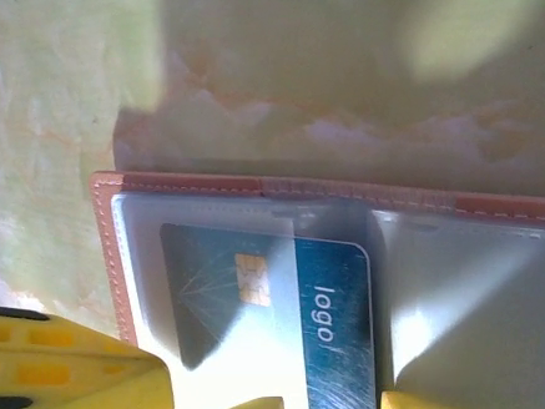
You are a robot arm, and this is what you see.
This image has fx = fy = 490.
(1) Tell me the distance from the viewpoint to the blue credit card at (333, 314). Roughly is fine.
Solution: Approximately 10 centimetres.
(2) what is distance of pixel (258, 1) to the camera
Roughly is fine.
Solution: Approximately 10 centimetres.
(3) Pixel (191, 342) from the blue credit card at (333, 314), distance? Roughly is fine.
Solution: Approximately 5 centimetres.
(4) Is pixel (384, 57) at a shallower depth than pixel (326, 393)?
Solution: Yes.
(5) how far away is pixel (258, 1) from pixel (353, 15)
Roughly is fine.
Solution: Approximately 2 centimetres.
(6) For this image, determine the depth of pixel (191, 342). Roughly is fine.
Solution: Approximately 13 centimetres.
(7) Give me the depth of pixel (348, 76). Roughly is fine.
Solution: Approximately 9 centimetres.
